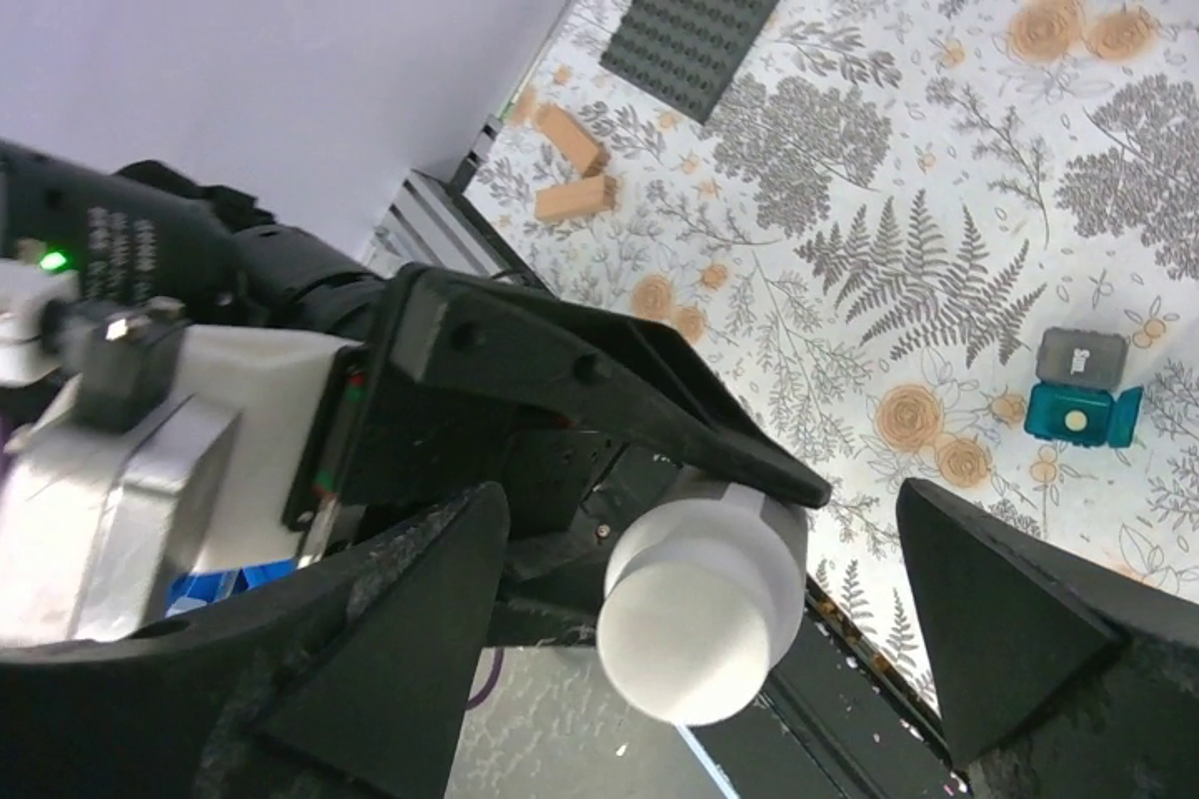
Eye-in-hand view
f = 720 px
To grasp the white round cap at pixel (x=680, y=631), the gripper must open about 3.8 centimetres.
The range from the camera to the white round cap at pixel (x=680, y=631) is 15.7 centimetres.
